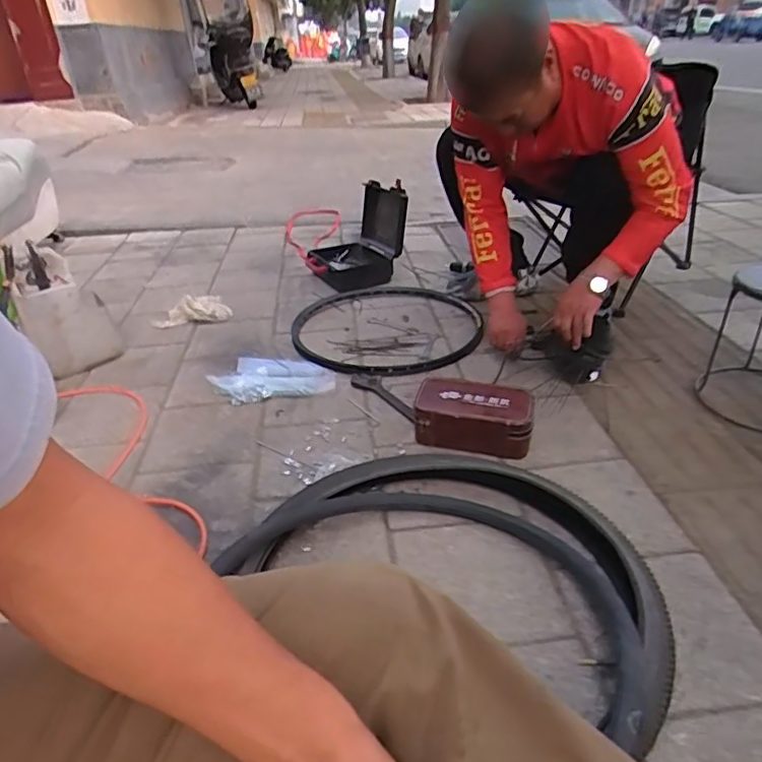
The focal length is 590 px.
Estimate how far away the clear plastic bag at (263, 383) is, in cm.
149.2
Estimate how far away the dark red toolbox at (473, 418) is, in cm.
121.8
